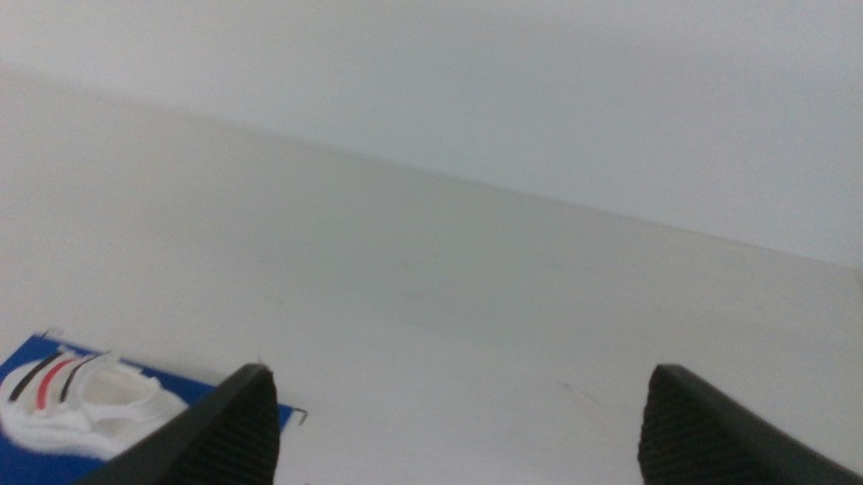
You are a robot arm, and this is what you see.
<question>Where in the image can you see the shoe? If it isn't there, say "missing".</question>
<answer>(74, 402)</answer>
